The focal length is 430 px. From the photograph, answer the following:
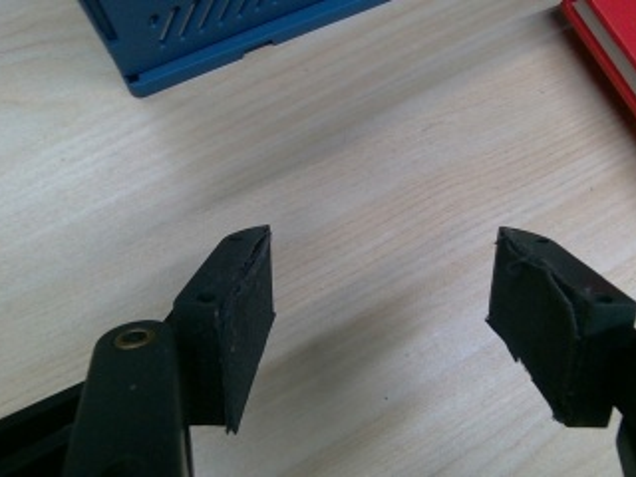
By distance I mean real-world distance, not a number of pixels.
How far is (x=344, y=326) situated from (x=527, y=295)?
2.30 inches

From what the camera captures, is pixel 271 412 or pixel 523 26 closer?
pixel 271 412

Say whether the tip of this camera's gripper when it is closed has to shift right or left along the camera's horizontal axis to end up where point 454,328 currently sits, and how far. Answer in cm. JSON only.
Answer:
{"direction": "right", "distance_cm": 2.4}

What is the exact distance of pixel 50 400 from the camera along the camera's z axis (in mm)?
67

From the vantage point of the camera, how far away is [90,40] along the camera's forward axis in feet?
0.479

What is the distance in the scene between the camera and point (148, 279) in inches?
5.02

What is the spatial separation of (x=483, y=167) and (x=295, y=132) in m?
0.066

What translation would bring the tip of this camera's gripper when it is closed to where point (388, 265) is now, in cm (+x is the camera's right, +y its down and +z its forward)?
(0.4, 0.2, 2.3)

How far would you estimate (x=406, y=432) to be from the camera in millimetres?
122

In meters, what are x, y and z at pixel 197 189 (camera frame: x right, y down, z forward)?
(-0.037, -0.015, 0.136)

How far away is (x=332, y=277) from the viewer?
132mm

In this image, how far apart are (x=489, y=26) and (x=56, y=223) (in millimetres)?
166

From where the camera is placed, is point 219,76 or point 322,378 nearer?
point 322,378

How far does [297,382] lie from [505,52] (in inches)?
5.58

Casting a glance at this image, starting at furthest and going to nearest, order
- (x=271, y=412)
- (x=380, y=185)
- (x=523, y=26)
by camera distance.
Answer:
(x=523, y=26) > (x=380, y=185) > (x=271, y=412)

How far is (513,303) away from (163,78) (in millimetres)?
123

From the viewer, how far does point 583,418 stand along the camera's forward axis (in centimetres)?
7.1

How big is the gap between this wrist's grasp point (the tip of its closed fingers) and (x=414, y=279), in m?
0.027

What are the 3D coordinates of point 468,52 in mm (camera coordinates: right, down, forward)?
(57, -70, 159)

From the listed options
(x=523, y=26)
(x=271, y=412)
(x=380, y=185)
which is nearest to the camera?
(x=271, y=412)

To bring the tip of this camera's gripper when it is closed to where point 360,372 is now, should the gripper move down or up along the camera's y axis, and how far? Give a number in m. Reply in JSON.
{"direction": "down", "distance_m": 0.033}

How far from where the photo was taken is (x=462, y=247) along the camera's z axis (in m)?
0.138

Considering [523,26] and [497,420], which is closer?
[497,420]

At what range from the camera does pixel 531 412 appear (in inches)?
4.96

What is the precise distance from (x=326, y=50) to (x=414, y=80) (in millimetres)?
33

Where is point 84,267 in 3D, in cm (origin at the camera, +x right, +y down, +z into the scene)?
(-6.6, 0.8, 12.7)

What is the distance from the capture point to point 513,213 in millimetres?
143
